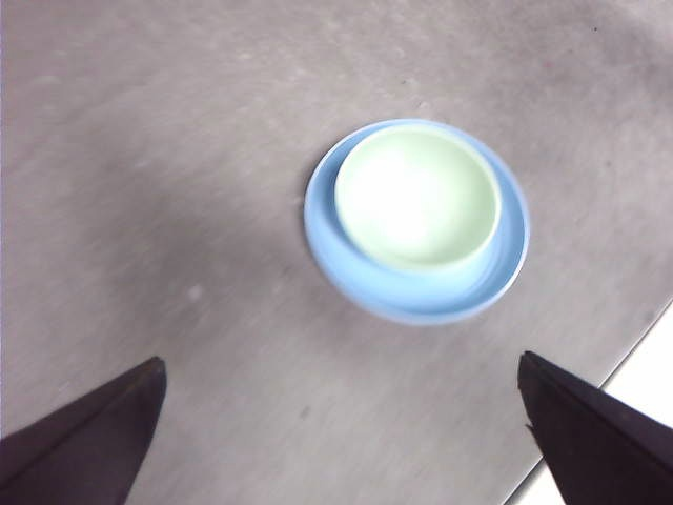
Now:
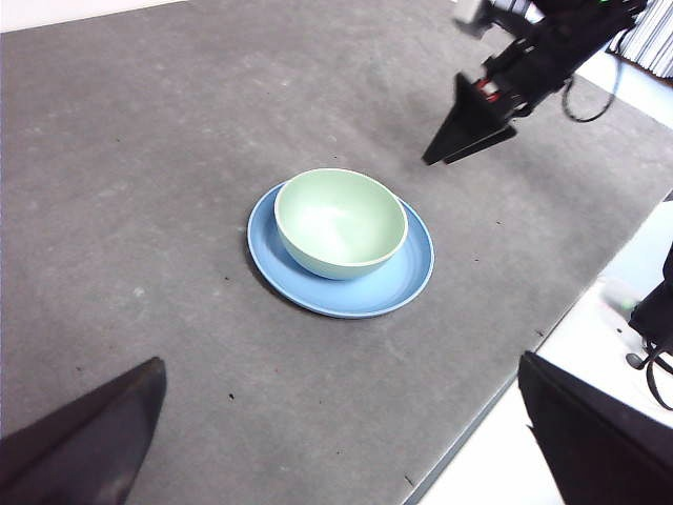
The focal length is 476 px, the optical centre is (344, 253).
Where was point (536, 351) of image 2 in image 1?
[642, 343]
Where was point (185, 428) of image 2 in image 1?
[260, 453]
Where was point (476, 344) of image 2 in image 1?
[572, 338]
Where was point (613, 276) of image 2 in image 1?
out of view
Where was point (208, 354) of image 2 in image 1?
[275, 366]
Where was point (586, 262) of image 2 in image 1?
out of view
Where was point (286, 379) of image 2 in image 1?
[359, 392]
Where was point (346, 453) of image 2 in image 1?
[425, 476]
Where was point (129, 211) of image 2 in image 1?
[171, 188]
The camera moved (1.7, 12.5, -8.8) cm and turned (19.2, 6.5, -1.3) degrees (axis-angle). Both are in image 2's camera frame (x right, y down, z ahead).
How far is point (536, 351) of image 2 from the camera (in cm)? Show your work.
Same point in image 1: (642, 343)
Lens distortion: small
With the camera's turn undone = (642, 343) rotated by (-19.2, -6.5, 1.3) degrees = (600, 521)
Disparity in y = 521 − 351 = 170 px
Pixels from centre = 521 − 253 = 268 px
Depth = (focal length × move down − pixels from centre × move ahead) / disparity = (476 × 12.5 − 268 × (-8.8)) / 170 = (5950 − (-2358.4)) / 170 = 8308.4 / 170 = 48.9 cm
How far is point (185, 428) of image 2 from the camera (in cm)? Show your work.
Same point in image 1: (260, 453)
Lens distortion: small
With the camera's turn undone = (260, 453) rotated by (-19.2, -6.5, 1.3) degrees = (166, 690)
Disparity in y = 690 − 428 = 262 px
Pixels from centre = 690 − 253 = 437 px
Depth = (focal length × move down − pixels from centre × move ahead) / disparity = (476 × 12.5 − 437 × (-8.8)) / 262 = (5950 − (-3845.6)) / 262 = 9795.6 / 262 = 37.4 cm
